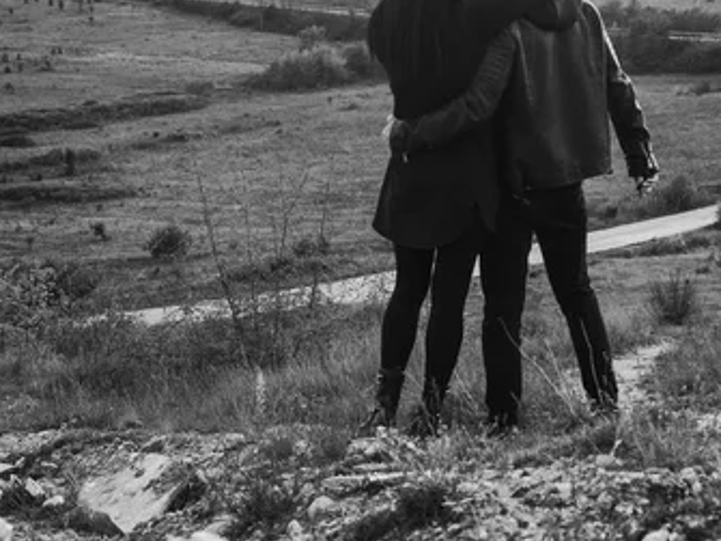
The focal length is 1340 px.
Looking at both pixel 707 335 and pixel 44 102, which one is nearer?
pixel 707 335

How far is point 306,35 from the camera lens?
69.8 m

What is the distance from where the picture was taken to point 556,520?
11.7 ft

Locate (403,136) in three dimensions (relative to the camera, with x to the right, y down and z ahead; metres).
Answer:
(0.15, -0.48, 4.81)

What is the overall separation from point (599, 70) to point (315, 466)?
5.82 ft

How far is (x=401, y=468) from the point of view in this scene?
4.26 metres

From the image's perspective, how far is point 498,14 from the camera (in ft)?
15.3

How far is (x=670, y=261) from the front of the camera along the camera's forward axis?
78.5 feet

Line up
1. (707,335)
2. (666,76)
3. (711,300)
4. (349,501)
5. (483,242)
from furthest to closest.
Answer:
(666,76) → (711,300) → (707,335) → (483,242) → (349,501)

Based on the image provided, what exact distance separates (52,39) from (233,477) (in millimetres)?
72512

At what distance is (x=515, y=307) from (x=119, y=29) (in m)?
74.4

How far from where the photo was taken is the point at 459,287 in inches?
197

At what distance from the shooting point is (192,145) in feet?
154

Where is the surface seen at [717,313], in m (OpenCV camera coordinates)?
(3.72, 0.45, 13.80)

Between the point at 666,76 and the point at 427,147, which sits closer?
the point at 427,147

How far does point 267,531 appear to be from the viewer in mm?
4178

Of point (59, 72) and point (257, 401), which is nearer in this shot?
point (257, 401)

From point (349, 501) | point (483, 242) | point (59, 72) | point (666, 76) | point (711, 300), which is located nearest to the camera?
point (349, 501)

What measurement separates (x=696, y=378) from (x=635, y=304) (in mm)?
9770

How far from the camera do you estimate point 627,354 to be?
26.8 ft

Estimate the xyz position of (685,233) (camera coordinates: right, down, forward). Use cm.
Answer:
(688, -77, 2804)

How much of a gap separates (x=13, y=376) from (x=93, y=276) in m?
19.9

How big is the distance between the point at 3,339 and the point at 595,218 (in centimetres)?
2077
